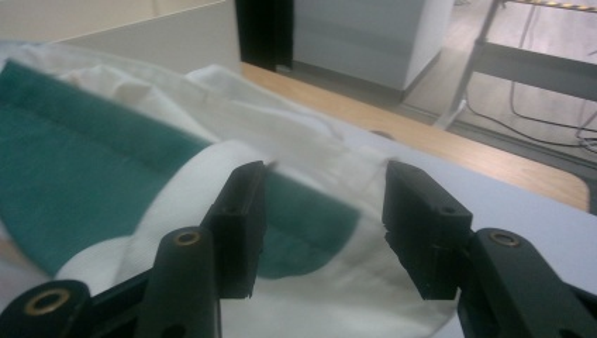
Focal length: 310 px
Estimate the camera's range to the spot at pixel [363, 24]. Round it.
1.6 meters
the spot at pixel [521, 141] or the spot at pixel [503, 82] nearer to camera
The spot at pixel [521, 141]
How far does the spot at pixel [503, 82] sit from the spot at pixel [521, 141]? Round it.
0.6 meters
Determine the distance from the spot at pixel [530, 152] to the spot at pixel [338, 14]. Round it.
1.2 meters
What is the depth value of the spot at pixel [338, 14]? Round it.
1.7 meters
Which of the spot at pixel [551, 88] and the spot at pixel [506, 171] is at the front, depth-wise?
The spot at pixel [506, 171]
